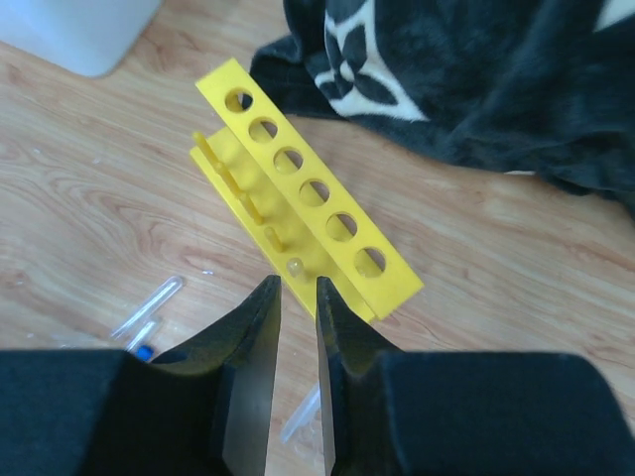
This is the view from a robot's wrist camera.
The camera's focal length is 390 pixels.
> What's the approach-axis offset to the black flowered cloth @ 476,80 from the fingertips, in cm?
16
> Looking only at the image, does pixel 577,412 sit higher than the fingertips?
no
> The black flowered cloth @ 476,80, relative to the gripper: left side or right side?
right
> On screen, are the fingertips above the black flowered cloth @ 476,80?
no
